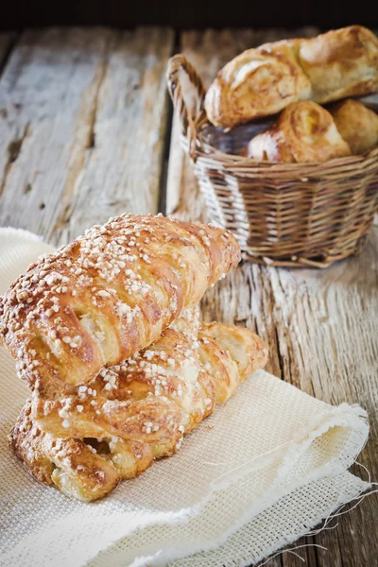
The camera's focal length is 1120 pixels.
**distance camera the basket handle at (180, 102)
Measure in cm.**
87.5 centimeters.

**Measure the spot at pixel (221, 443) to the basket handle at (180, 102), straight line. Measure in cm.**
29.0 centimeters.

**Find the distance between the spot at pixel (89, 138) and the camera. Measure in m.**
1.144 meters.

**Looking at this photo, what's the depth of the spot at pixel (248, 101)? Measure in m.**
0.879 meters.

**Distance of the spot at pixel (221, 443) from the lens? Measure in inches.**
28.5 inches.

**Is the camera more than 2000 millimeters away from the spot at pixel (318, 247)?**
Nope.

